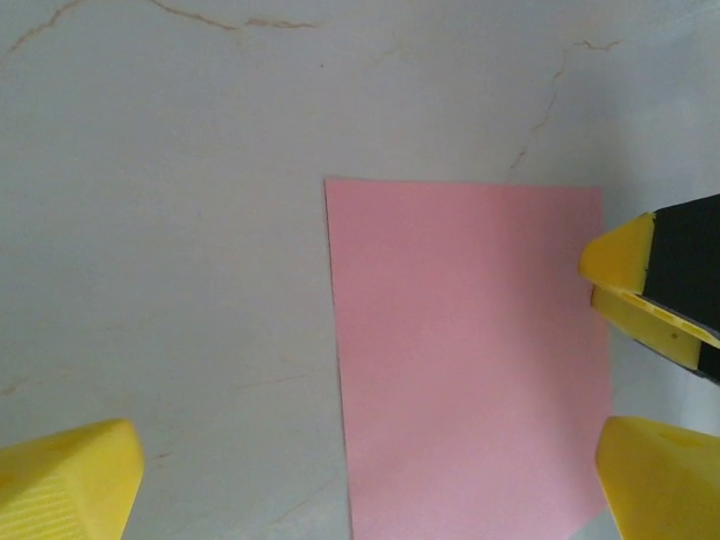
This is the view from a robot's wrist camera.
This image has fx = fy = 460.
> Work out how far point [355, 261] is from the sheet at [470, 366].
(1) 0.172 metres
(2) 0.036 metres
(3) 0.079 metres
3
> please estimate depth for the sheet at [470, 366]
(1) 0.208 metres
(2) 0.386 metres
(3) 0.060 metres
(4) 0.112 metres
1
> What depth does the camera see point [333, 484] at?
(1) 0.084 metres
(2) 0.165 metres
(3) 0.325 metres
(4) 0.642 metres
2
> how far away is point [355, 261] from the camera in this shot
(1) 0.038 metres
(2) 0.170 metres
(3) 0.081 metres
2
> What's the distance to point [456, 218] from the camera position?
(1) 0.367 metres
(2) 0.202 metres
2
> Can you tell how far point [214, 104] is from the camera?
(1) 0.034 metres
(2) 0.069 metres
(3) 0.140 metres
3
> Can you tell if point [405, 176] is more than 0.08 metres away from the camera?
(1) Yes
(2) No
1
